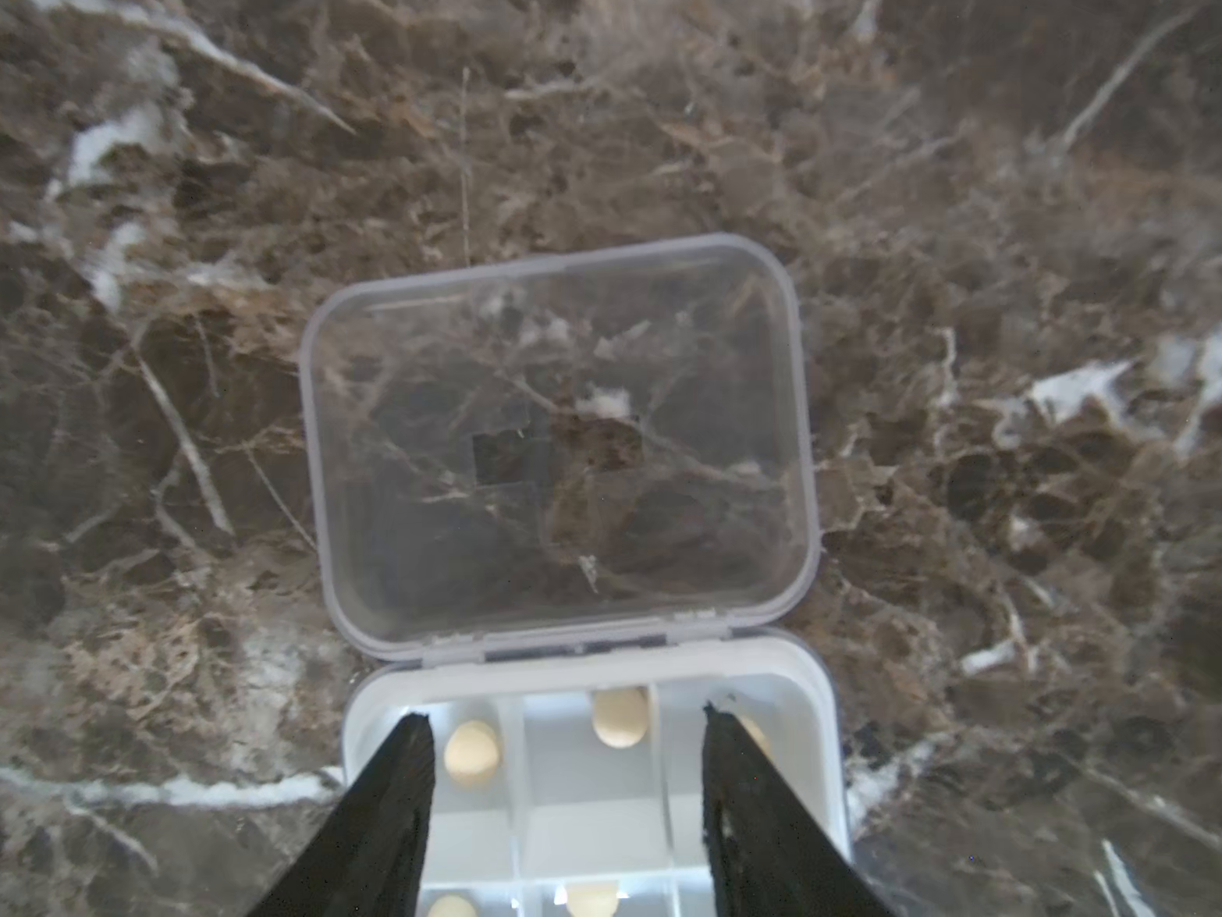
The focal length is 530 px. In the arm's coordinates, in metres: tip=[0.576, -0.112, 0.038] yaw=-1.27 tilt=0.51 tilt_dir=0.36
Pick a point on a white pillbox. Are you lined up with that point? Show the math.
White pillbox: pixel (591, 790)
Where the gripper would land: (568, 704)
Offset right in the image: about 0.005 m
Offset up in the image: about -0.018 m
Image right, in the arm's axes = (cos(yaw), sin(yaw)) = (cos(-1.27), sin(-1.27)) = (0.296, -0.955)
Image up, in the arm's axes = (-sin(yaw), cos(yaw)) = (0.955, 0.296)
Move = offset right * image right + offset up * image up = 0.005 * (0.296, -0.955) + (-0.018) * (0.955, 0.296) = (-0.016, -0.010) m
Goal = tip + move = (0.576, -0.112) + (-0.016, -0.010) = (0.560, -0.122) m
Length of the move = sqrt((-0.016)^2 + (-0.010)^2) = 0.019 m
Lined up (within 0.02 m)? 0.019 < 0.02, so yes
